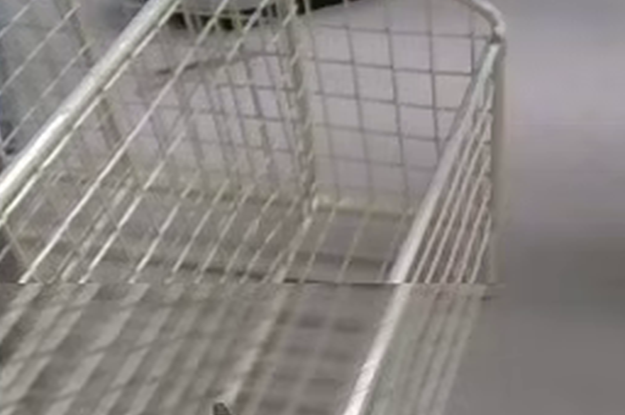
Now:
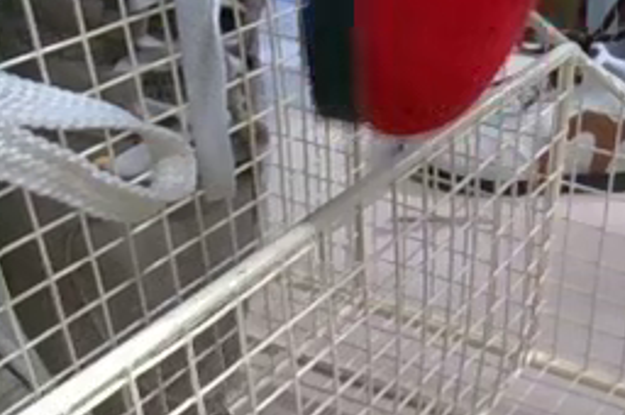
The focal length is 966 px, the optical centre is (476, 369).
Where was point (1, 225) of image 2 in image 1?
out of view
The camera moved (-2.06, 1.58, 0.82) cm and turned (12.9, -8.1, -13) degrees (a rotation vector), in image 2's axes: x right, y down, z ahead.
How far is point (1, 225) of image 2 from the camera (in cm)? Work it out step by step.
Same point in image 1: out of view, so can't triangulate
Depth ≈ 21.8 cm
